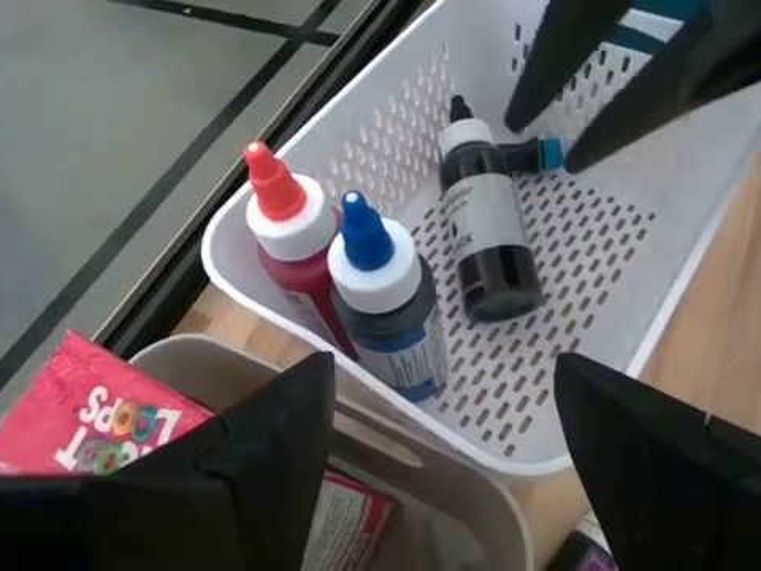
In a left-right flipped copy of this picture, which side would the black bottle located at 487,213 be on relative to the red-capped bottle located at 279,222, left or right?
[A] right [B] left
[B]
Would a rule saying the gripper must be to the right of the red-capped bottle located at 279,222, in the camera's view, be satisfied?
[A] yes [B] no
[A]
If an editor dragged the two together until they overlapped, respecting occlusion by depth, which of the red-capped bottle located at 279,222 or the black bottle located at 487,213 would stay fully visible?
[A] the red-capped bottle [B] the black bottle
[A]
